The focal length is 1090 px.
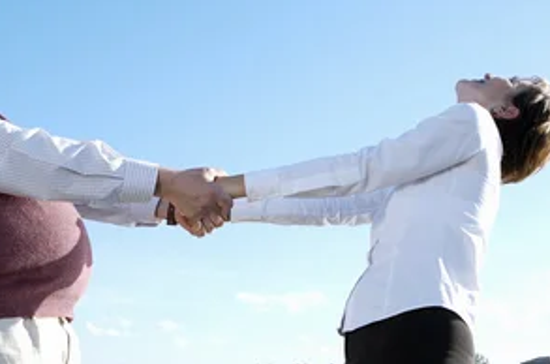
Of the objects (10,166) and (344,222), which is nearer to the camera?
(10,166)

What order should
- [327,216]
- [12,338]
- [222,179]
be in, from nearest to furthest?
[12,338] → [222,179] → [327,216]

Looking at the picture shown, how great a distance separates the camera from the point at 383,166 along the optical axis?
310cm

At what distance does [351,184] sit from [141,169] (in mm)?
618

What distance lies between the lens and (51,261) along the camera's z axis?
293 cm

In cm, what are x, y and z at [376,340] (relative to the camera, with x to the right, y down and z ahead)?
(27, 43, 298)

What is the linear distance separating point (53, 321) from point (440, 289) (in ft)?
3.41

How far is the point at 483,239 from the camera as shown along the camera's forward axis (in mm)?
3163

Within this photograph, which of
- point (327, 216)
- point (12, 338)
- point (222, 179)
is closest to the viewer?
point (12, 338)

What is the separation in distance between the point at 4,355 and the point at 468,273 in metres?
1.27

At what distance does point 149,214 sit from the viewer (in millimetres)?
3909

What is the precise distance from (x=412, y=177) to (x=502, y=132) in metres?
0.46

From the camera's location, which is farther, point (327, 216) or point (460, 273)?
point (327, 216)

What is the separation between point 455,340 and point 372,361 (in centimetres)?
23

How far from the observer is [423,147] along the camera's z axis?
3.08 meters

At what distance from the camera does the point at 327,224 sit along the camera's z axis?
419cm

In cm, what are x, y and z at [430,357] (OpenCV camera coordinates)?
(41, 46, 292)

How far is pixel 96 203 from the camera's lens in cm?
298

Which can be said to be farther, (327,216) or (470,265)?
(327,216)

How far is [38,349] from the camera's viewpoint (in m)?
2.85

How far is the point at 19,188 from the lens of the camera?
284 cm

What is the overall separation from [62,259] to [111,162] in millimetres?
308

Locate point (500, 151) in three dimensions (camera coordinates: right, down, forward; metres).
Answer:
(0.67, -0.09, 3.30)
